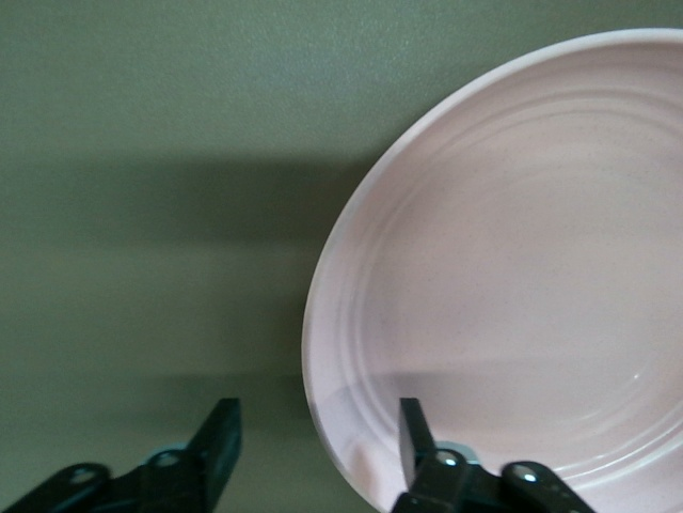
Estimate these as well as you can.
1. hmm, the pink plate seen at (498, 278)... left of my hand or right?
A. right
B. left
A.
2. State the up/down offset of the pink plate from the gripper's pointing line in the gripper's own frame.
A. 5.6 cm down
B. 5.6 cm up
B.
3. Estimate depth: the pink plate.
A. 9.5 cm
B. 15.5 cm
B.
